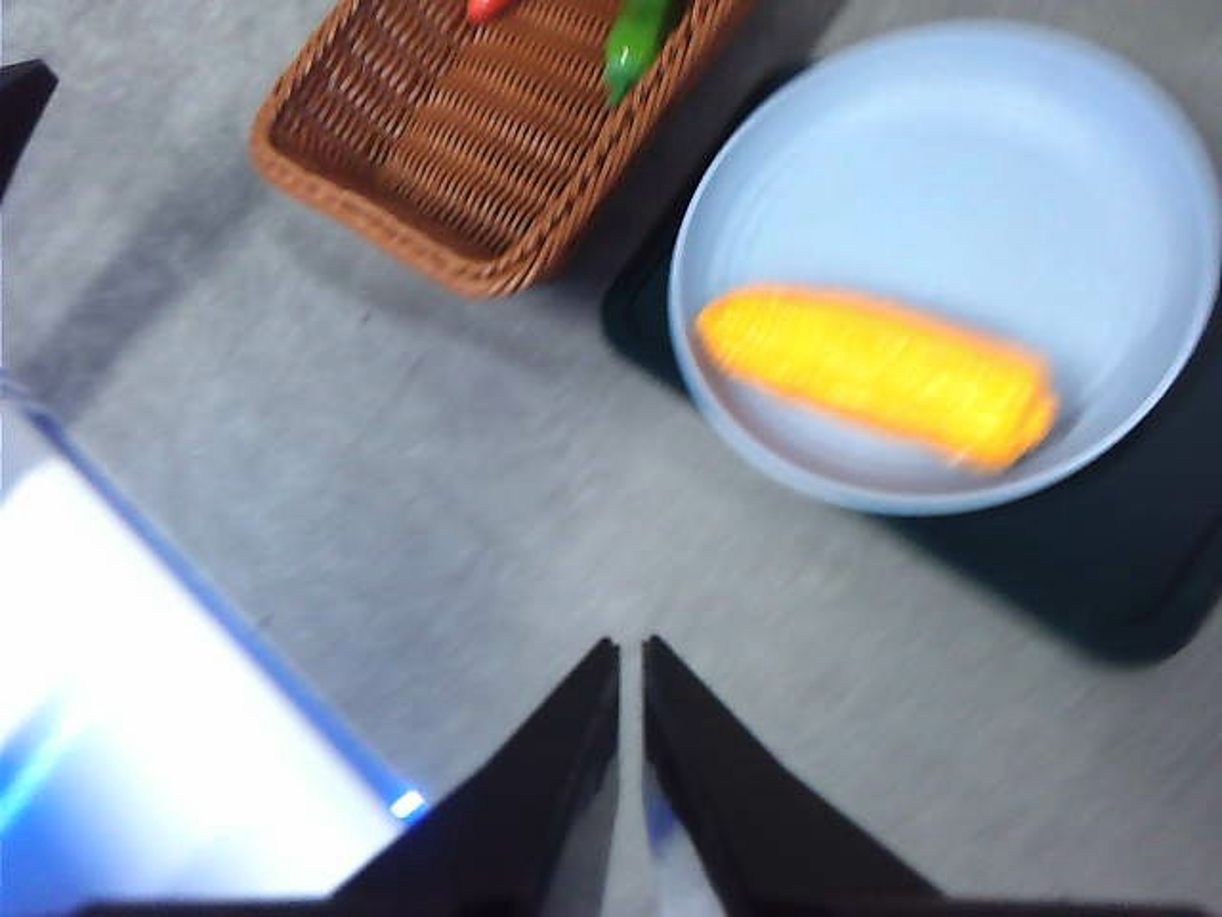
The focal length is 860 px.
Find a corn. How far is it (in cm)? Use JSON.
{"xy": [871, 362], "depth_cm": 31.1}
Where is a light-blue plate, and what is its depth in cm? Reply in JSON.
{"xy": [995, 176], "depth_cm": 35.9}
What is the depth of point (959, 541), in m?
0.32
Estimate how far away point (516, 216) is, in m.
0.43
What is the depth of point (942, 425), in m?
0.30
